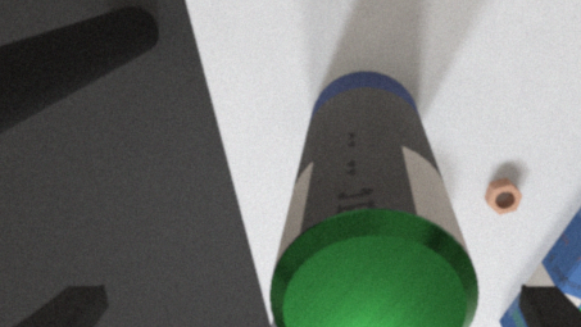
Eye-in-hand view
**Question:** What left-right shift would put the TCP in line with the can, in m?
**Answer:** That's 0.012 m to the right.

**Question:** The nut: how far in front of the fingers, along the direction the hand points, in m?
**Answer:** 0.146 m or so.

**Question:** Under 0.08 m from my fingertips to the point at x=548, y=141?
**Answer:** no

**Question:** How much farther forward along the gripper's pointing direction is the can than the fingertips, in m?
**Answer:** 0.013 m more.

